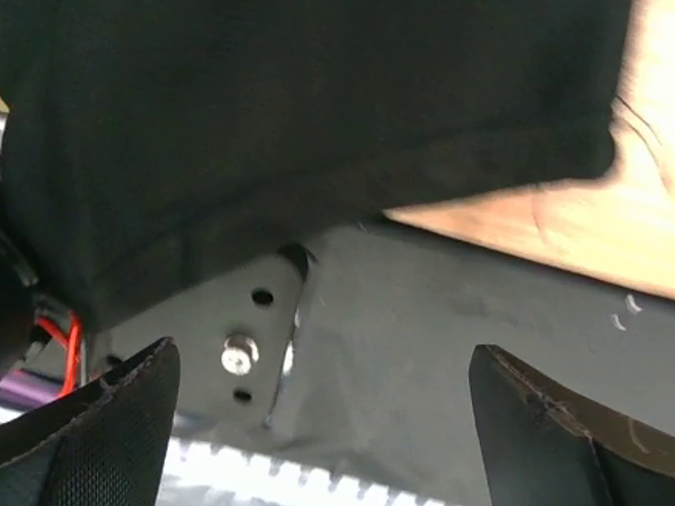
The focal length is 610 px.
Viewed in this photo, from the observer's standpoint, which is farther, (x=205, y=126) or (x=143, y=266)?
(x=143, y=266)

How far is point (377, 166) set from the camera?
146mm

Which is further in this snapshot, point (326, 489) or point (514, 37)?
point (326, 489)

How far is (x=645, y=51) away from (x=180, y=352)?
14.4 cm

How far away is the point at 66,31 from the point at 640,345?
0.164m

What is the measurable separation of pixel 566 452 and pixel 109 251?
0.129 m

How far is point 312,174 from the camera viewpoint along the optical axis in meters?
0.149

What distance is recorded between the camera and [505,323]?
16.5 cm

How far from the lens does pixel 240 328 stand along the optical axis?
17.6 cm

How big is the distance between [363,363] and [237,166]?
7.0 centimetres

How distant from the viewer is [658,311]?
0.515ft

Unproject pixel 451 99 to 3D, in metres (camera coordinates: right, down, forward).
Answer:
(0.025, -0.034, 0.135)

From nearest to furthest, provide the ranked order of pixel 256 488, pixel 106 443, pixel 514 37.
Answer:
1. pixel 106 443
2. pixel 514 37
3. pixel 256 488

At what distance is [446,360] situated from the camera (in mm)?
175

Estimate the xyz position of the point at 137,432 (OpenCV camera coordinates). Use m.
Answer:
(-0.040, 0.036, 0.118)

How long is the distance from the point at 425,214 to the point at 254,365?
0.072 meters

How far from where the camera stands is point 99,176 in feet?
0.507

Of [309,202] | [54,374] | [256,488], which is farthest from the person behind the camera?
[256,488]

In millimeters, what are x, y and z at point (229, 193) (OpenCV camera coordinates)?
(-27, -15, 154)

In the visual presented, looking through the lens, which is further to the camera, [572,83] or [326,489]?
[326,489]

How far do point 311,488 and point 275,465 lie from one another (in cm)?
1.6

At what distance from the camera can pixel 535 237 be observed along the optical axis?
5.93 inches

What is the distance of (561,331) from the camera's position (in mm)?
164
